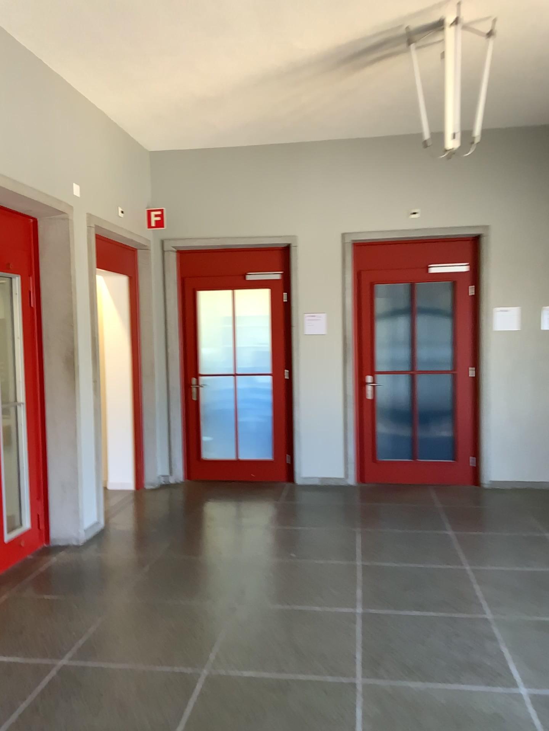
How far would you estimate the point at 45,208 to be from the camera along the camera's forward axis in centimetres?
419

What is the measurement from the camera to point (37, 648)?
293cm

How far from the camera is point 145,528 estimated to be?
15.4 feet

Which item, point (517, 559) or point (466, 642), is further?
point (517, 559)

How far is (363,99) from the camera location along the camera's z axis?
4.79 metres

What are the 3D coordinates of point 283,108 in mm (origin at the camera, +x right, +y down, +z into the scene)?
(80, -2042, 4992)

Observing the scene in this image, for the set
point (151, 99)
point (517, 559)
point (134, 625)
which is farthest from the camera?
point (151, 99)

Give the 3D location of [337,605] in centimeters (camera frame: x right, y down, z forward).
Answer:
(35, 136, 334)

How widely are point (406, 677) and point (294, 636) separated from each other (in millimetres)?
595

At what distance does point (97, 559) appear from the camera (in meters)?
4.08

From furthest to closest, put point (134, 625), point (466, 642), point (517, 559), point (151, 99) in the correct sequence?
point (151, 99) > point (517, 559) > point (134, 625) > point (466, 642)

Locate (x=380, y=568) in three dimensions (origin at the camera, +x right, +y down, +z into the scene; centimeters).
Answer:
(67, 133, 383)

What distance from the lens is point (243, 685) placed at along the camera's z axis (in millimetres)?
2619

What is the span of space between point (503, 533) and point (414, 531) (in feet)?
2.06

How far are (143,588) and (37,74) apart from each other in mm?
3305

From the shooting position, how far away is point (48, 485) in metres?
4.39

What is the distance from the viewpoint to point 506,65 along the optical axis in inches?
166

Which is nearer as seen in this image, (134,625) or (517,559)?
(134,625)

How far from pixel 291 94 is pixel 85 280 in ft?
6.91

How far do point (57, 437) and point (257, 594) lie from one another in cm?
189

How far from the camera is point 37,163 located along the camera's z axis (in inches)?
155

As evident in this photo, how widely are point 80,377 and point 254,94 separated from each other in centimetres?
251

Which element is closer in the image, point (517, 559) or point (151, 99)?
point (517, 559)
